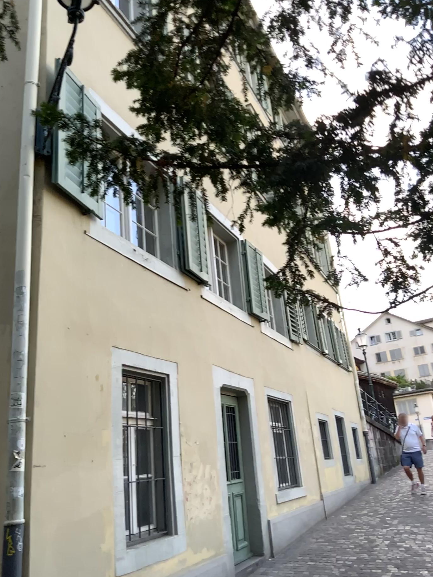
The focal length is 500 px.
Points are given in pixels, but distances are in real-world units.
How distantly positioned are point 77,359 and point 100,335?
39 centimetres

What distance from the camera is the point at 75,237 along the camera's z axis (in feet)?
13.4

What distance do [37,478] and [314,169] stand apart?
3035 mm

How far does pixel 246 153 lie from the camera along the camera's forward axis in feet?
5.63

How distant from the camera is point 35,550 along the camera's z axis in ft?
9.95

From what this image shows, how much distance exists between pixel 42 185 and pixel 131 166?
219 centimetres

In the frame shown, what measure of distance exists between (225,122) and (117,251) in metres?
2.85

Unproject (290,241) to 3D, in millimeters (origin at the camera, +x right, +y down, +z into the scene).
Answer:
(292, -183, 1960)

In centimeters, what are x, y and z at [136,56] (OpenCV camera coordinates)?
(-29, -83, 178)

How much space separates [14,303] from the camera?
11.5ft

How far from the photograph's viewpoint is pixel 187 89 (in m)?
2.07

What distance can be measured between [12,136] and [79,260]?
1074 millimetres

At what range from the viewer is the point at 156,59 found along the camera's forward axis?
5.93ft

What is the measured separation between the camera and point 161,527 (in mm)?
4535

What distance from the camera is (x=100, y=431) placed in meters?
3.89

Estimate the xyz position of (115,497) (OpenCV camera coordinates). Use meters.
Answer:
(-0.78, 1.61, 3.85)

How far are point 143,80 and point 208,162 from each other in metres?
0.38

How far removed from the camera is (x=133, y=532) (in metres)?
4.12
